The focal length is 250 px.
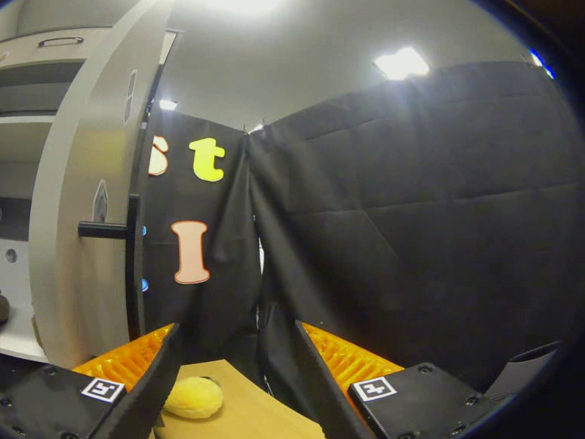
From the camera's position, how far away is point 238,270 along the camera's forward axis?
1114 millimetres

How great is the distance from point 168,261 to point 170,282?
11.1 centimetres

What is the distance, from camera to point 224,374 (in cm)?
73.1

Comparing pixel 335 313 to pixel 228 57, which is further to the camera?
pixel 228 57

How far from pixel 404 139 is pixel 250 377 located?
1.401m

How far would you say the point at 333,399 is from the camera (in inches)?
2.67

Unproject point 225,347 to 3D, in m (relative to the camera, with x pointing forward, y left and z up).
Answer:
(1.006, 0.297, -0.722)

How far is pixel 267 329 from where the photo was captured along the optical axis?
1.022m

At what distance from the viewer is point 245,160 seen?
4.171 feet

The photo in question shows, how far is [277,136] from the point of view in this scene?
1142 mm

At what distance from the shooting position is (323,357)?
10.2 centimetres

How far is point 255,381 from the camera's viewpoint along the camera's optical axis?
99.5 cm

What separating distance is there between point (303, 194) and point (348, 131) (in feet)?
1.140

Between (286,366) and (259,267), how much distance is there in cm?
55.1

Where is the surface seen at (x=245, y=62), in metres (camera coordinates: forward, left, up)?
(1.256, 0.230, 1.175)

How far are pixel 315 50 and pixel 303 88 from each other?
444 mm

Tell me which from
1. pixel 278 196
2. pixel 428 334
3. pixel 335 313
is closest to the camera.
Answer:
pixel 428 334

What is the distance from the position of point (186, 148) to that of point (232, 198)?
372mm

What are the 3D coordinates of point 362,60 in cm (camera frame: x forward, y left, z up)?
(142.9, -63.6, 136.0)

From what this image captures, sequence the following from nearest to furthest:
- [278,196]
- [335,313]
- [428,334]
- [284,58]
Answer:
[428,334], [335,313], [278,196], [284,58]

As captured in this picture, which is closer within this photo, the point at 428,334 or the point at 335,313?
the point at 428,334

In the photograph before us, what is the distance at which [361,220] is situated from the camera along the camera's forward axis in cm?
80.0

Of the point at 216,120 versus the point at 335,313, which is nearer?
the point at 335,313
